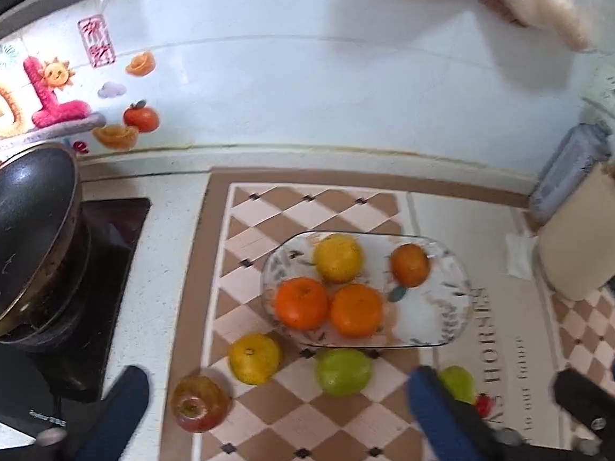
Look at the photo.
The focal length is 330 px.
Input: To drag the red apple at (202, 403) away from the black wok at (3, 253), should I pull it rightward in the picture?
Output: Yes.
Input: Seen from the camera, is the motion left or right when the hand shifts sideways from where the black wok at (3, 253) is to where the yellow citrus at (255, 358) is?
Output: Right.
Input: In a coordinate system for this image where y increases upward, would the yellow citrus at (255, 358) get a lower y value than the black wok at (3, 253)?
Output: Yes.
